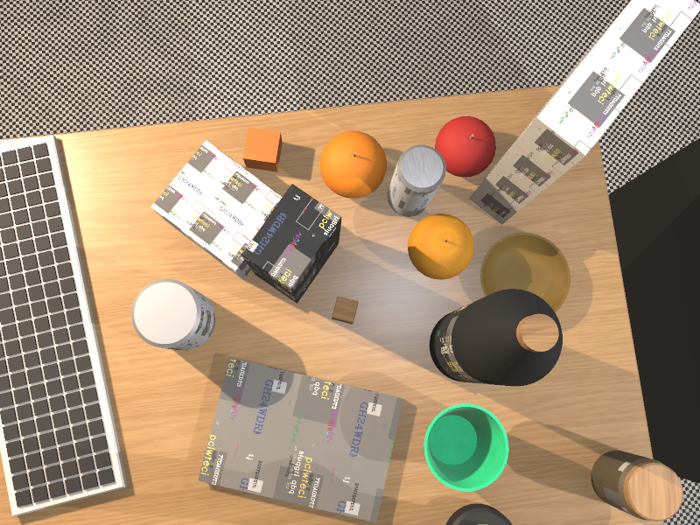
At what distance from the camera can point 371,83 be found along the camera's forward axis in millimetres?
1848

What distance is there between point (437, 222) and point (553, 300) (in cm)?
17.9

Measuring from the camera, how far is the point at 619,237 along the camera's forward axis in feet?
5.61

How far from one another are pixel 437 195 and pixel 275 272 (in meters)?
0.28

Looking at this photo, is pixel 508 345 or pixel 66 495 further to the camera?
pixel 66 495

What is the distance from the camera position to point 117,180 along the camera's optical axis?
0.90 meters

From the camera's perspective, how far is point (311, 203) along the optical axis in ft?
2.44

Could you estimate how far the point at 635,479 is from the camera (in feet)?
2.51

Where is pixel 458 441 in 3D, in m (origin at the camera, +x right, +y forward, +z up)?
(0.129, 0.864, -0.213)

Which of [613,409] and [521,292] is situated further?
[613,409]

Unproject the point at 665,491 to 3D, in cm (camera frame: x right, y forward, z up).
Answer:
(33.2, 76.3, -24.1)

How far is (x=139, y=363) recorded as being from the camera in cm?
86.9

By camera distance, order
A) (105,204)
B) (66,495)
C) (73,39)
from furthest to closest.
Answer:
(73,39) > (105,204) > (66,495)

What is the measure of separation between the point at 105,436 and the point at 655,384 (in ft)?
4.04

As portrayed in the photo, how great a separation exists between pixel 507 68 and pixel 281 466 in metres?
1.35

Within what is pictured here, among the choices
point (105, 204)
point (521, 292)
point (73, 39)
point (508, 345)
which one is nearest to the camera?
point (508, 345)

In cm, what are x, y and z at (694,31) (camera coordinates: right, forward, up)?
(90.2, 190.1, 60.4)

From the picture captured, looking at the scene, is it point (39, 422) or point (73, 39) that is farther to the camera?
point (73, 39)

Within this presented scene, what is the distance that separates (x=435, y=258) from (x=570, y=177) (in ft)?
0.75

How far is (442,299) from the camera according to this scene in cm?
89.3

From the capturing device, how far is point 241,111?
1.82m

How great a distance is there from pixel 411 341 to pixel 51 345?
1.403 ft

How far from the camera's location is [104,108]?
1.81 metres
